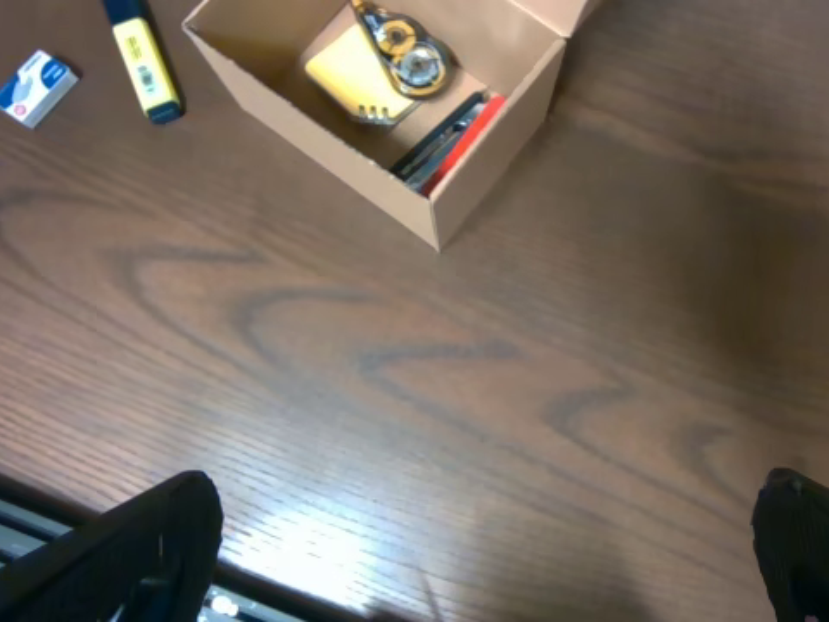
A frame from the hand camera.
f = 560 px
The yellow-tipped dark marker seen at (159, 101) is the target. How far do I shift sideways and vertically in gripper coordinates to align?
Left by 23.7 centimeters and up by 4.0 centimeters
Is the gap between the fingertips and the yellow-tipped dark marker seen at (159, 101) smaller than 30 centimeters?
No
